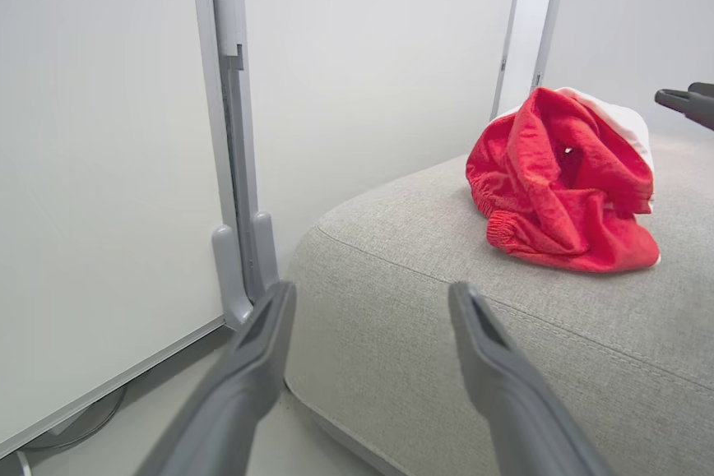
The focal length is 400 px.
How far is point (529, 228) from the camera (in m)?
0.328
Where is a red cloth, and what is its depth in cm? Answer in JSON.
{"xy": [558, 200], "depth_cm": 34.3}
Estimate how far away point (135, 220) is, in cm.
52.1
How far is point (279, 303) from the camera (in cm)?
9.3
